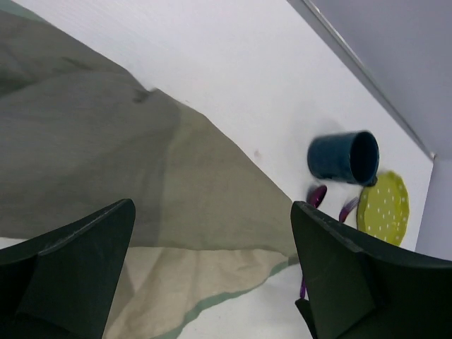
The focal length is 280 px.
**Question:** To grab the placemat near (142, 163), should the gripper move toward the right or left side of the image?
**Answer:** left

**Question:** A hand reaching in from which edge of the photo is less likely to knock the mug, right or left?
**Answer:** left

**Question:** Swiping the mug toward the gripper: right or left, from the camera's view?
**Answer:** left

